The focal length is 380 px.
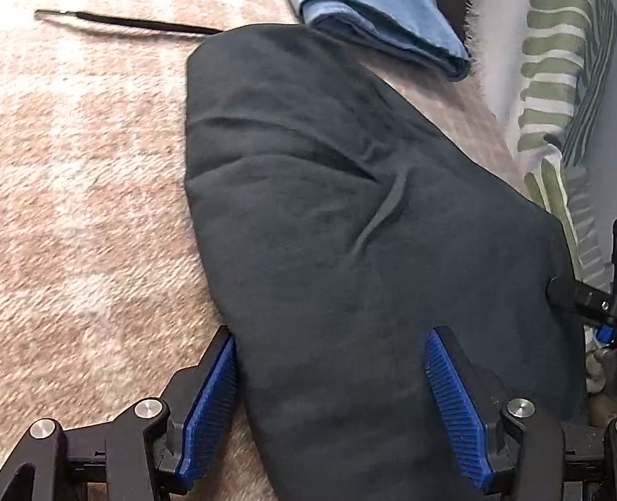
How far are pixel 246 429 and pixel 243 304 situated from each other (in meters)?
0.040

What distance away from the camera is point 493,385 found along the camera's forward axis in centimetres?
8.5

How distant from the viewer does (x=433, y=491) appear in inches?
3.93

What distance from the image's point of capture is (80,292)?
0.092 meters

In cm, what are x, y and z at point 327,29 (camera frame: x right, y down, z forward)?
(1.0, -14.6, 22.5)

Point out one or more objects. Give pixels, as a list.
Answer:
- checked beige blanket [0, 195]

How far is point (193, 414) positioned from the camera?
7.6 centimetres

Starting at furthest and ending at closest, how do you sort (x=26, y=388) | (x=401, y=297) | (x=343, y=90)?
(x=343, y=90) → (x=401, y=297) → (x=26, y=388)

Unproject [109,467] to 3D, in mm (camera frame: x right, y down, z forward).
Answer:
(-38, 41, 57)

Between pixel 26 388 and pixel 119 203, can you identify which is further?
pixel 119 203

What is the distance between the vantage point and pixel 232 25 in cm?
17.5

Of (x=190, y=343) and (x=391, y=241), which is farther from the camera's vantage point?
(x=391, y=241)

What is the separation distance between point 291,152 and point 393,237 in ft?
0.153

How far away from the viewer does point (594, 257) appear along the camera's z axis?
873 millimetres

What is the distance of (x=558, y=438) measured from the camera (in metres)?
0.060

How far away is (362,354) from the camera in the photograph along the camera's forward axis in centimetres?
10.6

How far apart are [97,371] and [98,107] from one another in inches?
3.40

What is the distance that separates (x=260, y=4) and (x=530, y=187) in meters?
0.449
